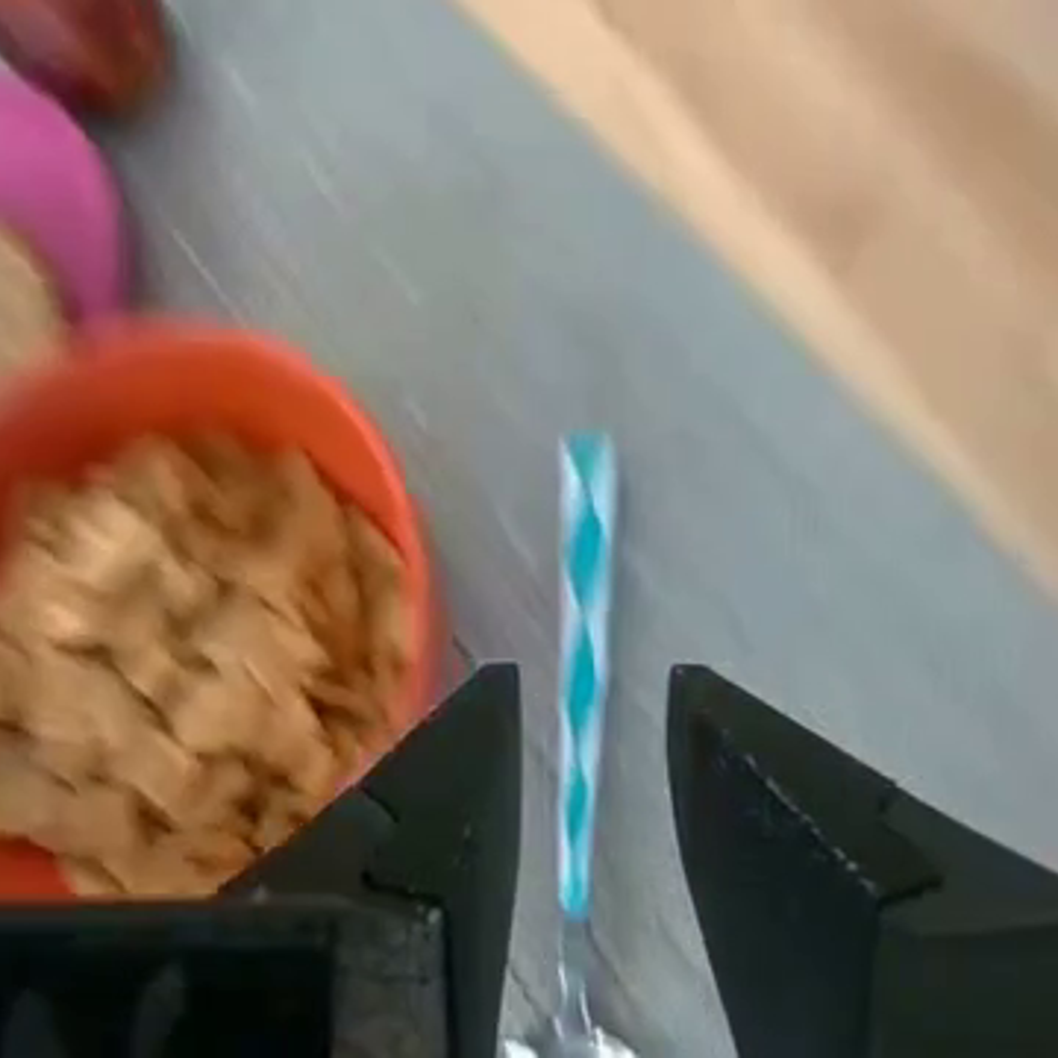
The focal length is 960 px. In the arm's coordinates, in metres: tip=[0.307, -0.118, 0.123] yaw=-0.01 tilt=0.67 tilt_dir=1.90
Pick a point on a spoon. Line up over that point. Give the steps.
Spoon: at (589, 671)
Spot straight below the gripper: (690, 757)
Offset right in the image ≈ -0.023 m
Offset up in the image ≈ 0.022 m
Image right, in the arm's axes = (cos(yaw), sin(yaw)) = (cos(-0.01), sin(-0.01)) = (1.000, -0.010)
Image up, in the arm's axes = (-sin(yaw), cos(yaw)) = (0.010, 1.000)
Move = offset right * image right + offset up * image up = -0.023 * (1.000, -0.010) + 0.022 * (0.010, 1.000) = (-0.023, 0.022) m
Goal = tip + move = (0.307, -0.118) + (-0.023, 0.022) = (0.284, -0.096) m
Length of the move = sqrt((-0.023)^2 + 0.022^2) = 0.032 m
Lined up before the move (within 0.02 m)? 0.032 >= 0.02, so no
